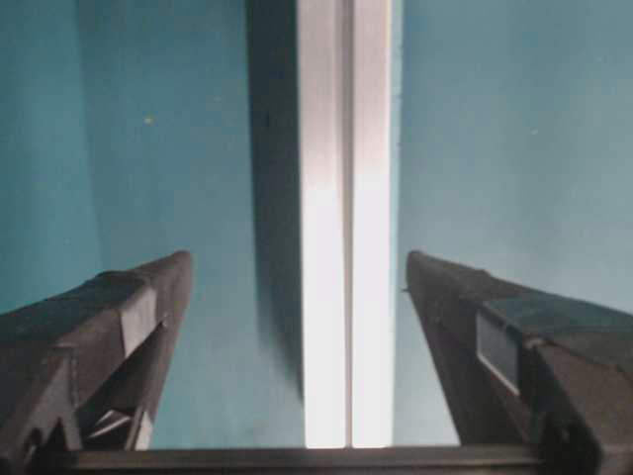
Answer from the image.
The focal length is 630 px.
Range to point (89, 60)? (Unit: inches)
10.7 inches

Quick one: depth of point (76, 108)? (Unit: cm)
27.6 centimetres

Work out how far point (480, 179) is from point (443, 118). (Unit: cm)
3.1 centimetres

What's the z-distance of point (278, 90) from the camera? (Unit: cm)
27.0 centimetres

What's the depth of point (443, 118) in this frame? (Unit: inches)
10.4 inches

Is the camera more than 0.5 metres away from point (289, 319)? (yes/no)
no

